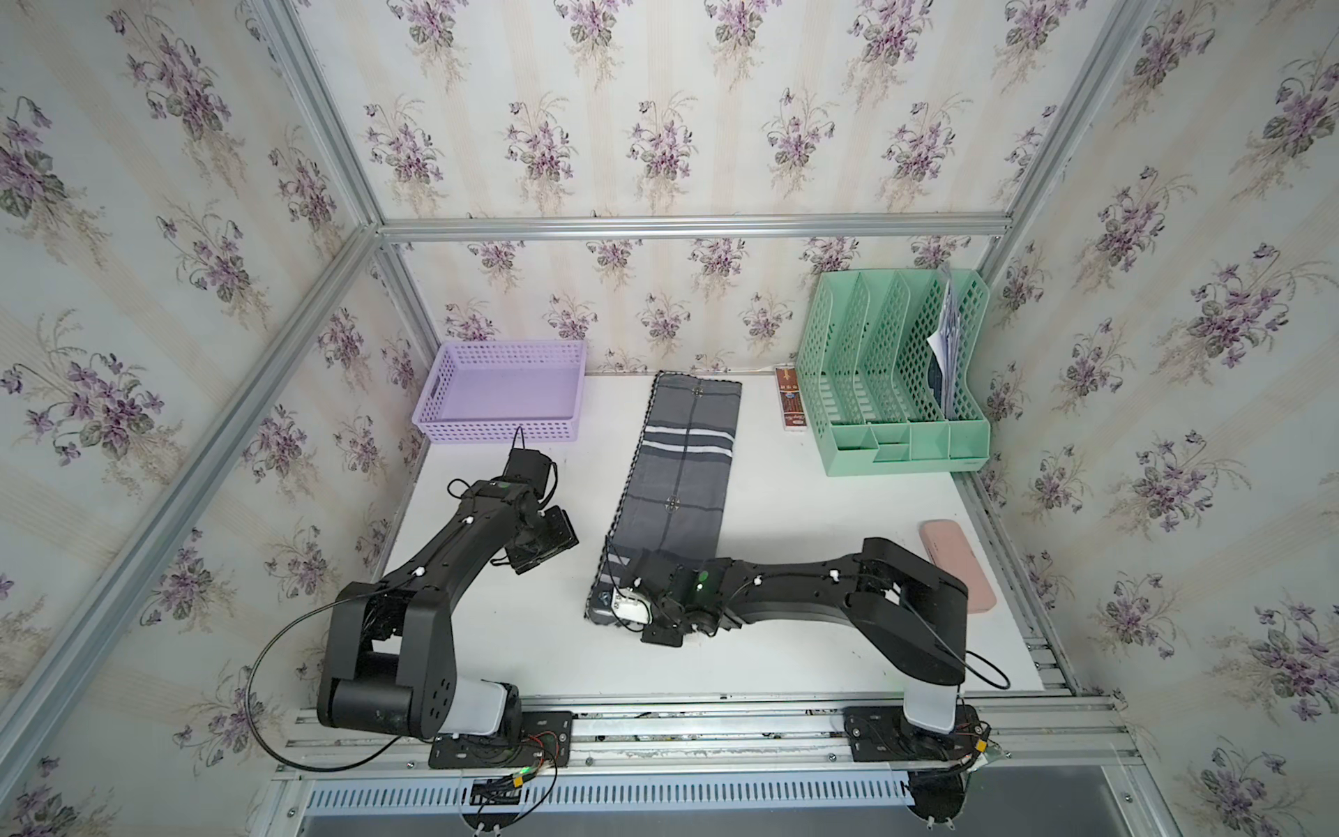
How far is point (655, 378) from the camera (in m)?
1.212
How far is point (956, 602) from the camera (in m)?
0.495
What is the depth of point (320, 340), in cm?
84.3
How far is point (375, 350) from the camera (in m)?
1.000
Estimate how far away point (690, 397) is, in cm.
118.3
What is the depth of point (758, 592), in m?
0.573
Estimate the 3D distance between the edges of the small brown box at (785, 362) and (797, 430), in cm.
19.2
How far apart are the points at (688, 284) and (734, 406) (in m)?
0.292
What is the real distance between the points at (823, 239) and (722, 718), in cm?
89.0
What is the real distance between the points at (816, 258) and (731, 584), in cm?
73.5
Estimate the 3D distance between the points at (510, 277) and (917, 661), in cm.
98.0
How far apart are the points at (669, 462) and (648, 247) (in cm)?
44.2
